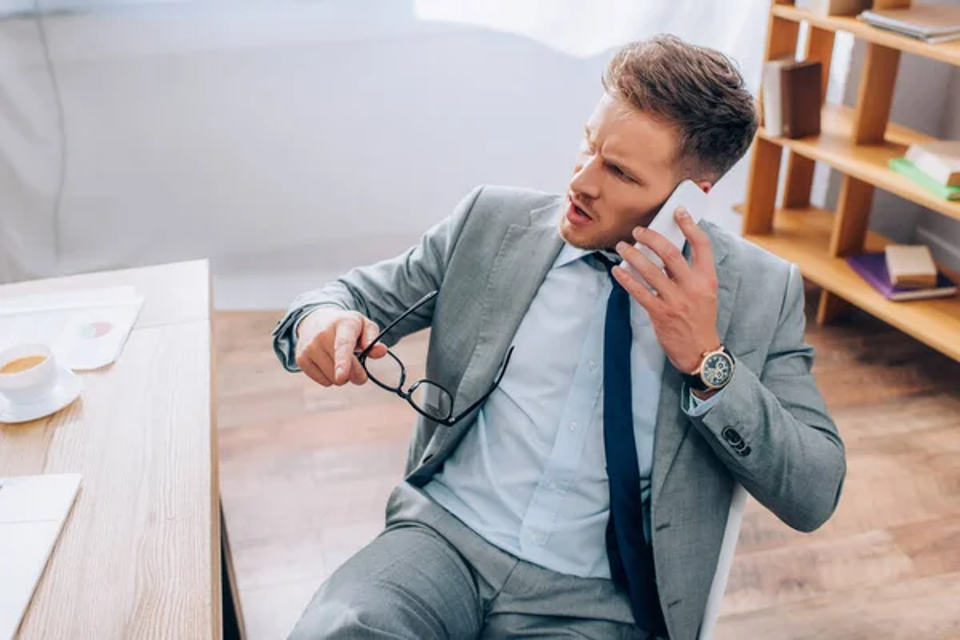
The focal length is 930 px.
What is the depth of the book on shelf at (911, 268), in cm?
255.5
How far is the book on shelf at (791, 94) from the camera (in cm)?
265.4
